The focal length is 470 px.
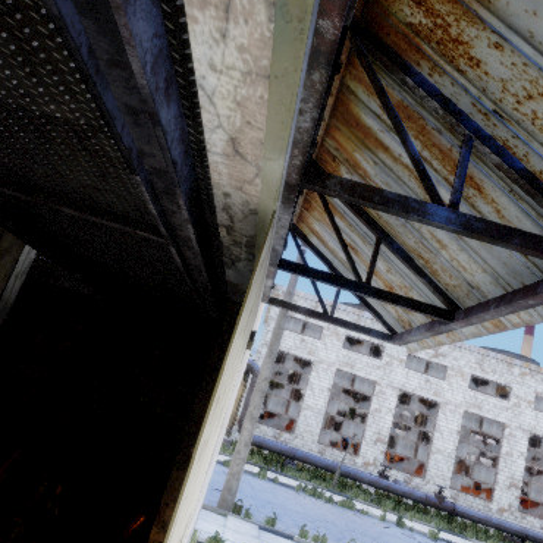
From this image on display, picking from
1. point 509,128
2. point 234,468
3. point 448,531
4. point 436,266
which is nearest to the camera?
point 509,128

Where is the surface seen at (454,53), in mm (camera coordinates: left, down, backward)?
(-767, -922, -2007)

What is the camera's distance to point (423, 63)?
7.14 ft

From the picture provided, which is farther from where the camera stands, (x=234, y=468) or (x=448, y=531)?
(x=448, y=531)

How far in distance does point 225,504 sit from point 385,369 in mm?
21505

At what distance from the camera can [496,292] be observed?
2988mm

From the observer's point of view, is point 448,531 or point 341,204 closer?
point 341,204

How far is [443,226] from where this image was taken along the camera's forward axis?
2.06m

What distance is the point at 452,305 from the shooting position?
3473 mm

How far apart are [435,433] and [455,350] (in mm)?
5923

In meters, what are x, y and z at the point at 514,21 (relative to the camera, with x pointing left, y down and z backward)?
(-0.87, -0.90, -1.71)

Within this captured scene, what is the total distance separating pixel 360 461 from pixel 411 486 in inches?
142

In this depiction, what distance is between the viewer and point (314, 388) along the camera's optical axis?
32.8 meters

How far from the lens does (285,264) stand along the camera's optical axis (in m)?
3.48

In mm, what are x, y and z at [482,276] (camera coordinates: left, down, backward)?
(-1298, 30, -2992)

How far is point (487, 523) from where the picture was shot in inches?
1074

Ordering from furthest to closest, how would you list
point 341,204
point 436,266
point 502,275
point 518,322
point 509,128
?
1. point 341,204
2. point 436,266
3. point 518,322
4. point 502,275
5. point 509,128

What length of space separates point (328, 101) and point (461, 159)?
1.15 metres

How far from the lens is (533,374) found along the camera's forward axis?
34000mm

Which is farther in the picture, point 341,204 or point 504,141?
point 341,204

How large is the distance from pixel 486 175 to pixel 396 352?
3294 centimetres

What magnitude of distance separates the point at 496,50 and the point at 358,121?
43.0 inches

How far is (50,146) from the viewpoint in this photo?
101 inches
